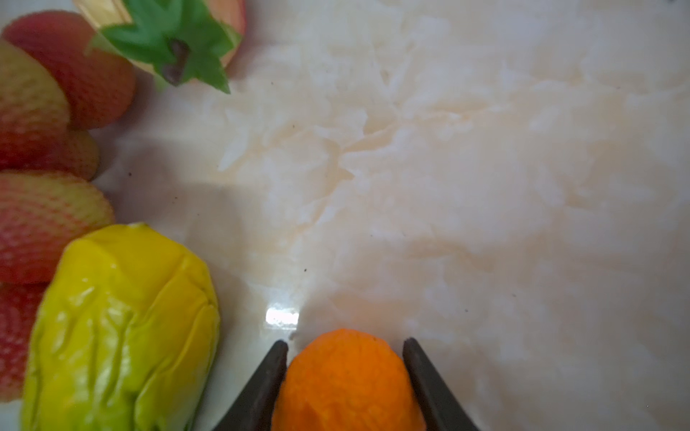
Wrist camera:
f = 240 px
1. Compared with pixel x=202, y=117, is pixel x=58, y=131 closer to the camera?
yes
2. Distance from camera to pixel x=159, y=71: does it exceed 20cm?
no
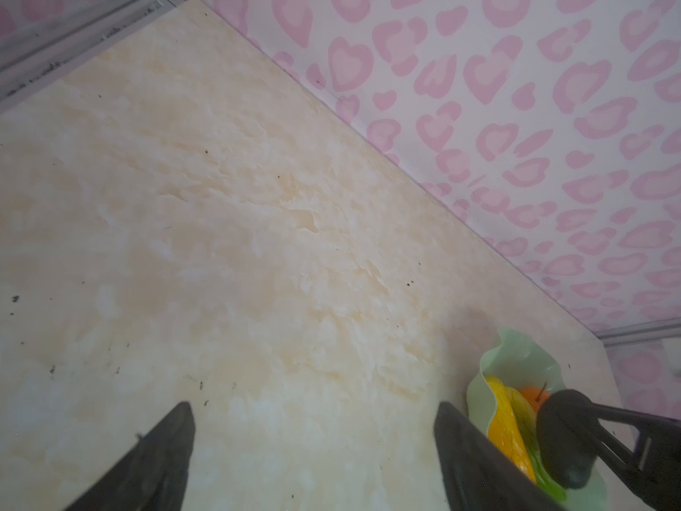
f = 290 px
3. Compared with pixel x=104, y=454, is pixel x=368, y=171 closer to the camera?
no
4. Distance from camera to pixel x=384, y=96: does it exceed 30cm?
yes
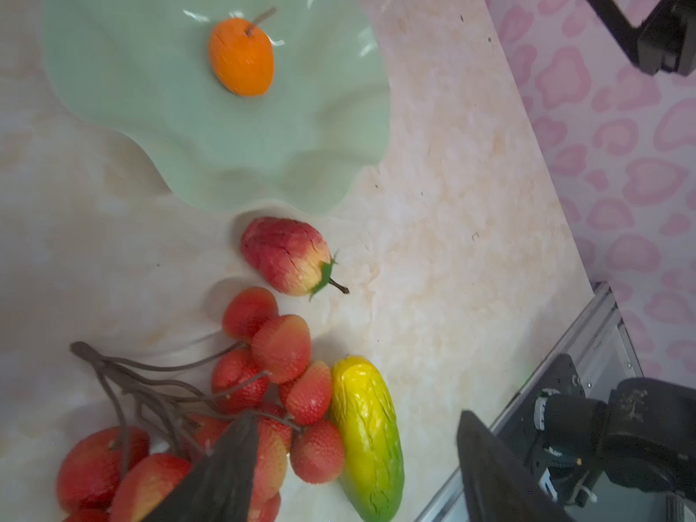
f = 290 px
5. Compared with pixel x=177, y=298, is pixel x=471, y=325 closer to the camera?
no
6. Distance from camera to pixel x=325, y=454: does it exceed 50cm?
no
